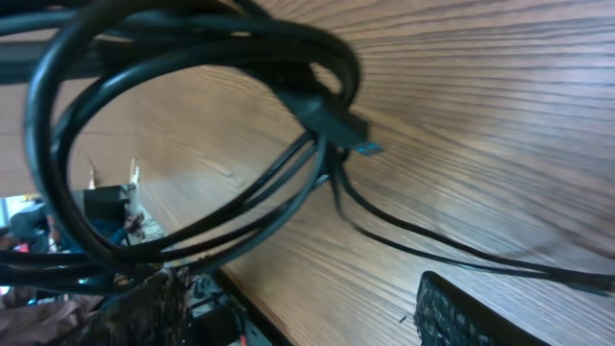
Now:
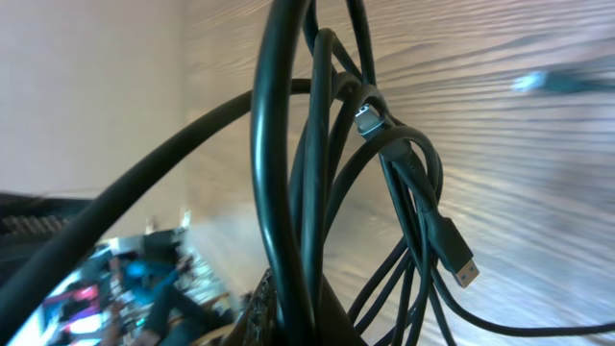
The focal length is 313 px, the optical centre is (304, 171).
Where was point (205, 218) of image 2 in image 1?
[157, 175]
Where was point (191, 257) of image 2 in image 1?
[141, 215]
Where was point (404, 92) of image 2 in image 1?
[401, 41]
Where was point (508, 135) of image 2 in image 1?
[516, 96]
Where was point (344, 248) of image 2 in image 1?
[316, 212]
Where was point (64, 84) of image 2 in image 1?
out of view
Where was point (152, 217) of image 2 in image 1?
[95, 171]
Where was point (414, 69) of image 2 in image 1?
[416, 15]
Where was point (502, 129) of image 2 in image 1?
[510, 89]
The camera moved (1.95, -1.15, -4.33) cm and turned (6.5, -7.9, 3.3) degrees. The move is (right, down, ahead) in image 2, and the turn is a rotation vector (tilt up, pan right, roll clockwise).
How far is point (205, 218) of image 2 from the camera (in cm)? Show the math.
Same point in image 1: (157, 175)
Lens distortion: small
Without the rotation = (157, 175) rotated by (-6.5, 7.9, -3.3) degrees = (207, 217)
Parallax in x = 207 - 205 = 2 px, too small to triangulate
Depth ≈ 85.6 cm
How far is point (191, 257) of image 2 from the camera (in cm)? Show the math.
Same point in image 1: (141, 215)
Lens distortion: small
Without the rotation = (141, 215) rotated by (-6.5, 7.9, -3.3) degrees = (193, 256)
Parallax in x = 193 - 191 = 2 px, too small to triangulate
Depth ≈ 97.6 cm
